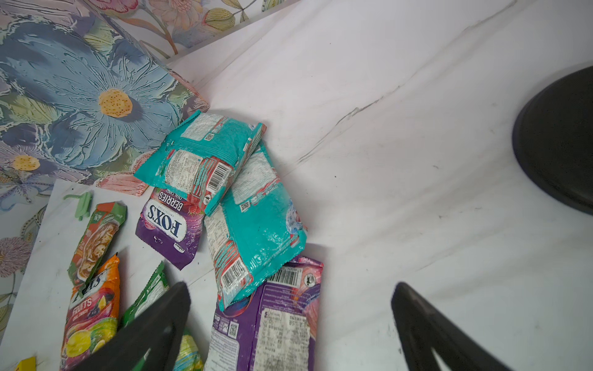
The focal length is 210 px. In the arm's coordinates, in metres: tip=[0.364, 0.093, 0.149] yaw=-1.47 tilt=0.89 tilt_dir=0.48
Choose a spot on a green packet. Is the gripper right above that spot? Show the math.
Green packet: at (192, 358)
Spot straight below the gripper: (343, 270)
Offset right in the image ≈ -0.176 m
Offset up in the image ≈ -0.090 m
Image right, in the arm's axes = (cos(yaw), sin(yaw)) = (cos(-1.47), sin(-1.47)) = (0.101, -0.995)
Image up, in the arm's axes = (-sin(yaw), cos(yaw)) = (0.995, 0.101)
Move = offset right × image right + offset up × image up = -0.176 × (0.101, -0.995) + (-0.090) × (0.995, 0.101) = (-0.107, 0.166) m
New position = tip + move = (0.364, 0.093) + (-0.107, 0.166) = (0.257, 0.259) m
Length of the move = √((-0.107)² + 0.166²) = 0.197 m
Lined up (within 0.02 m)? 0.197 ≥ 0.02, so no
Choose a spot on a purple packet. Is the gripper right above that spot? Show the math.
Purple packet: at (170, 222)
Spot straight below the gripper: (343, 270)
Offset right in the image ≈ -0.236 m
Offset up in the image ≈ 0.058 m
Image right, in the arm's axes = (cos(yaw), sin(yaw)) = (cos(-1.47), sin(-1.47)) = (0.101, -0.995)
Image up, in the arm's axes = (-sin(yaw), cos(yaw)) = (0.995, 0.101)
Move = offset right × image right + offset up × image up = -0.236 × (0.101, -0.995) + 0.058 × (0.995, 0.101) = (0.034, 0.241) m
New position = tip + move = (0.364, 0.093) + (0.034, 0.241) = (0.398, 0.334) m
Length of the move = √(0.034² + 0.241²) = 0.243 m
Lined up (within 0.02 m)? 0.243 ≥ 0.02, so no
